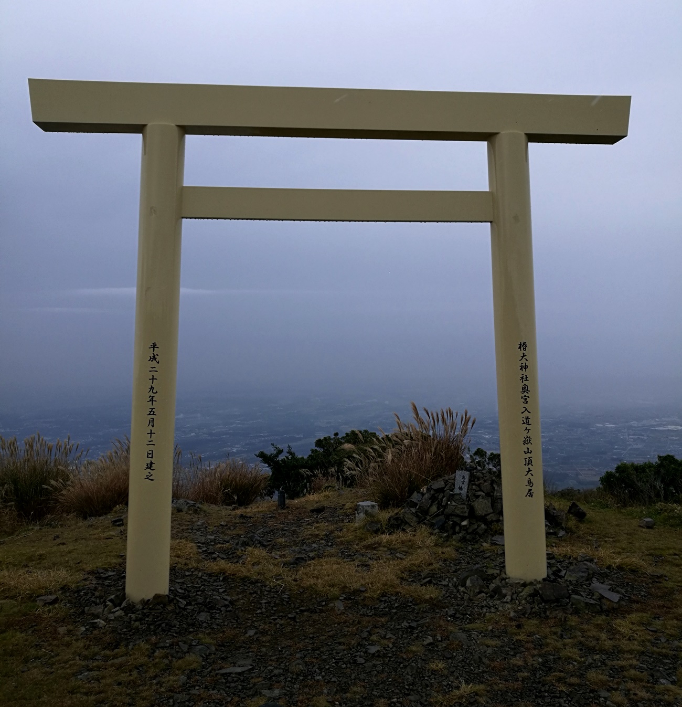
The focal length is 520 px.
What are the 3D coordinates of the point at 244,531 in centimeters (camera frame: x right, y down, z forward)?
(-106, 195, 573)

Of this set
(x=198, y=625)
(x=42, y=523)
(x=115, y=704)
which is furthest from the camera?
(x=42, y=523)

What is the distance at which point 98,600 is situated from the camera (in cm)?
379

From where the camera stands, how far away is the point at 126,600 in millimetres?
3680

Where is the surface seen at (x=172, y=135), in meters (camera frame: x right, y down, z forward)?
(-1.21, -1.56, 3.76)

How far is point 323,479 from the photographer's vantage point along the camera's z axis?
8.67 meters

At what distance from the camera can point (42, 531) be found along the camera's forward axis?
5.75 meters

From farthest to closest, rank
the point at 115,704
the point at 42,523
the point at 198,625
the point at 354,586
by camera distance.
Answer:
1. the point at 42,523
2. the point at 354,586
3. the point at 198,625
4. the point at 115,704

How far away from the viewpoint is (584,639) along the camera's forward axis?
3.26 meters

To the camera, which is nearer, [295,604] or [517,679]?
[517,679]

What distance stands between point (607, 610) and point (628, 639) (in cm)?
40

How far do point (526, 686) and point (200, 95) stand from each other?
168 inches

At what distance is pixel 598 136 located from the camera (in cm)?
413

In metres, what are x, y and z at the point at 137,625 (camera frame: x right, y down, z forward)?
(-1.33, 1.78, 3.43)

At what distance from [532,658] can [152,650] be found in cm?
227

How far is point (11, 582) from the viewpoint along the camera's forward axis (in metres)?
3.96

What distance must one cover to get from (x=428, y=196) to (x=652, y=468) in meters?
5.70

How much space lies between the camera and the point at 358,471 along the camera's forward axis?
311 inches

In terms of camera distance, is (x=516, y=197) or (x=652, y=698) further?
(x=516, y=197)

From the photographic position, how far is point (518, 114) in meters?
4.02

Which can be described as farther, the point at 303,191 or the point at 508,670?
the point at 303,191

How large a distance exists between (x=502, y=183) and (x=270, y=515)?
4.68 metres

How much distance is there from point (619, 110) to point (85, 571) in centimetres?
569
